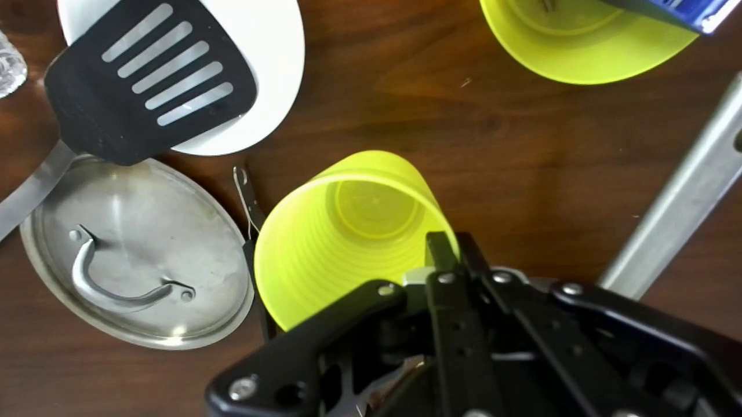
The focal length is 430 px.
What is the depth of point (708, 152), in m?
0.168
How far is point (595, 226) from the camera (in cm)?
29.9
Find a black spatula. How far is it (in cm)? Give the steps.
Position in the image: (151, 80)
Edges: (57, 116), (227, 35)
Span in pixels = √((227 - 57)² + (116 - 35)²) = 188 px
True span ≈ 10.5 cm
Distance from the camera = focal length · true span / span in pixels = 430 · 10.5 / 188 = 24.0 cm
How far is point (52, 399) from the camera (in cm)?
45.3
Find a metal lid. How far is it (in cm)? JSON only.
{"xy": [135, 241], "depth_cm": 33.1}
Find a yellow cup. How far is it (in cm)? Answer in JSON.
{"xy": [346, 227], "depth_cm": 23.3}
